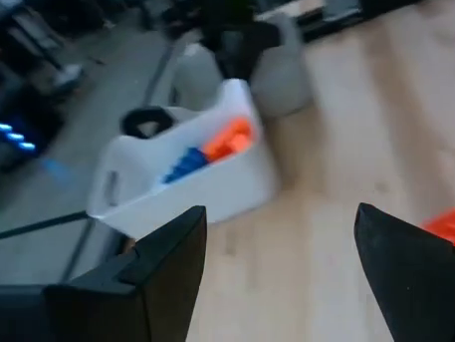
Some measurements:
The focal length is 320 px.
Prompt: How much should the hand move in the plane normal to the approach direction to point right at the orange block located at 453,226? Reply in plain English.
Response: Aligning the claw with the orange block located at 453,226 in the gripper's own frame takes 13.6 centimeters to the right and 6.5 centimeters down.

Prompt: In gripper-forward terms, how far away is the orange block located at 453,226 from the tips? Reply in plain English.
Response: Along the gripper's pointing direction, the orange block located at 453,226 lies ahead of the fingertips by 10.6 centimeters.

